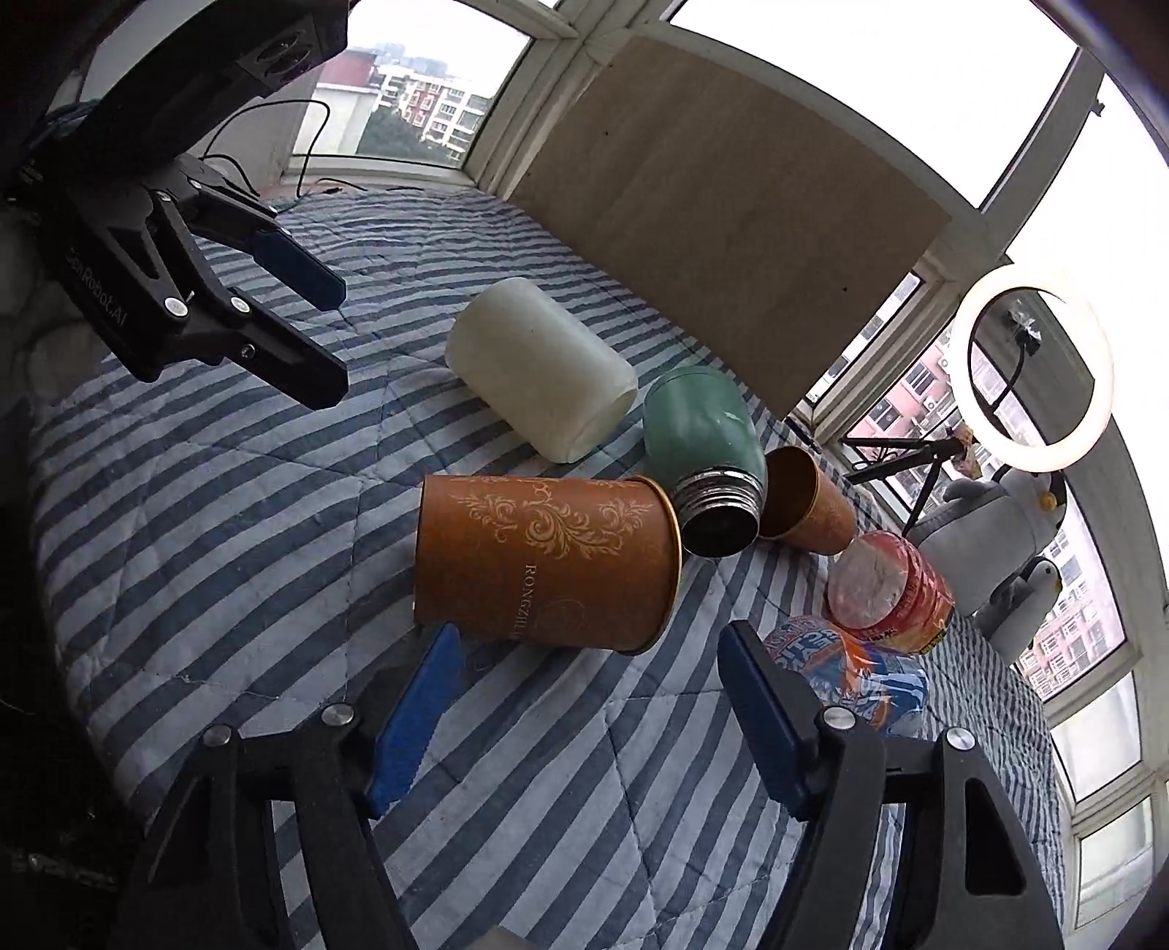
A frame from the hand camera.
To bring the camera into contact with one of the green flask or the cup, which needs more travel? The green flask.
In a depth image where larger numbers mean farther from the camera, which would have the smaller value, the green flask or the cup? The cup.
